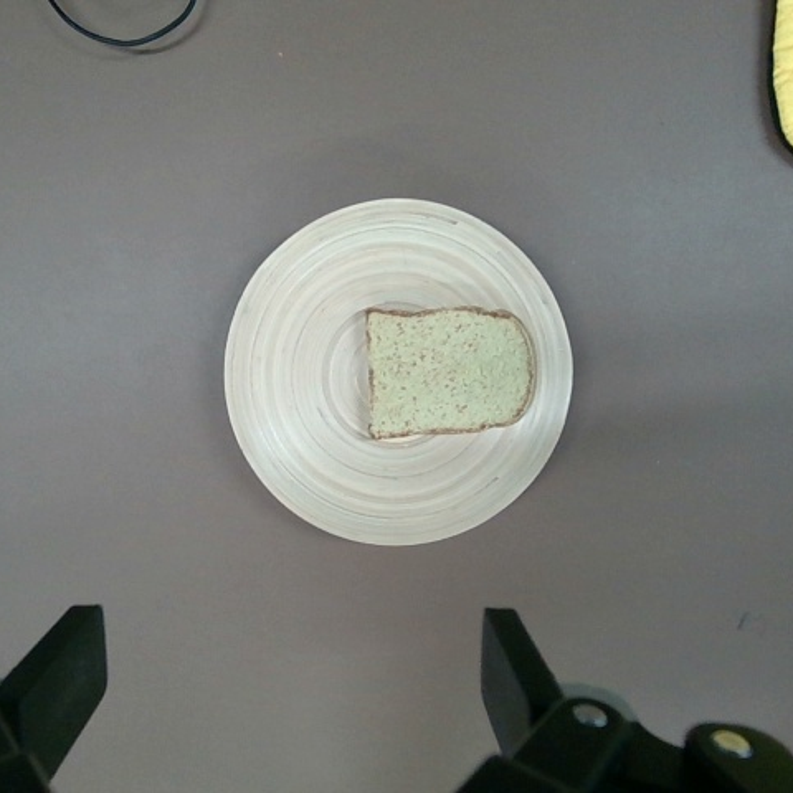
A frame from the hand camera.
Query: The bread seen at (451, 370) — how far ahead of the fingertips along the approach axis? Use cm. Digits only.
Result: 40.6
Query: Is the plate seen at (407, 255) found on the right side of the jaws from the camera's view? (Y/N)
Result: Y.
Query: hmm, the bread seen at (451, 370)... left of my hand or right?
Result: right
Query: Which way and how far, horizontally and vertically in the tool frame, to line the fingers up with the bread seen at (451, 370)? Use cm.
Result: right 11.3 and up 5.6
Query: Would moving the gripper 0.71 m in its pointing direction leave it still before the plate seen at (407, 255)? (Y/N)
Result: N.
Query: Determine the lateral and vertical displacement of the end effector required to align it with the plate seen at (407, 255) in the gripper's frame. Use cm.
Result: right 7.4 and up 15.7
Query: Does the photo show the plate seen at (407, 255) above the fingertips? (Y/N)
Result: Y.
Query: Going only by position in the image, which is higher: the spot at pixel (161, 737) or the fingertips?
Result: The fingertips.
